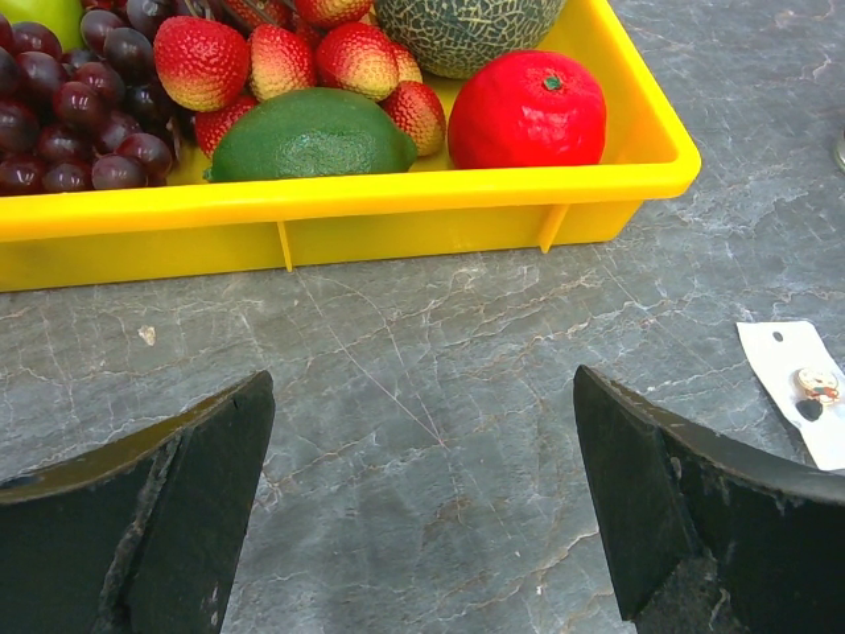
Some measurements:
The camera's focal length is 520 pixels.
Which of the image's two halves, right or left, should you print if you want the small white card at [782, 349] in the print?
(1) left
(2) right
(2)
Within the frame, could more equal-width items be lined up side by side to the left of the small white card at [782, 349] than to its right?
(1) yes
(2) no
(1)
